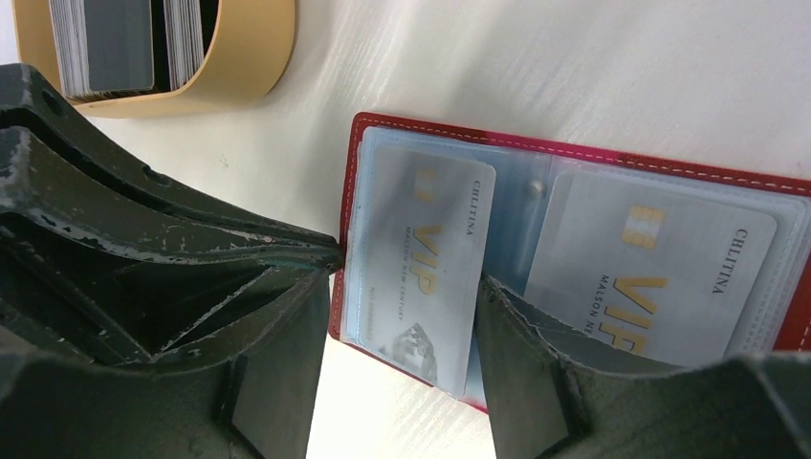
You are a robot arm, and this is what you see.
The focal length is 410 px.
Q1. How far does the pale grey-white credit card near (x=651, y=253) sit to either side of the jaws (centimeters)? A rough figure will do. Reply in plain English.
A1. From here, 7 centimetres to the right.

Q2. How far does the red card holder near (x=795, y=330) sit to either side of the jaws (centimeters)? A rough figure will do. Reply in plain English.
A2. From here, 10 centimetres to the right.

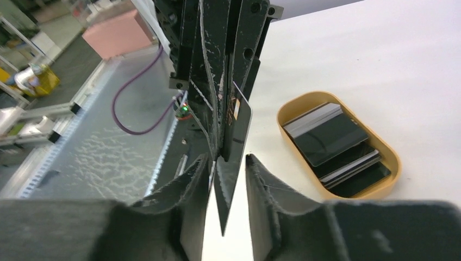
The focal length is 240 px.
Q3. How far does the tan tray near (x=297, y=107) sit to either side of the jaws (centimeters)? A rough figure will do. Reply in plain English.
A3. From here, 12 centimetres to the right.

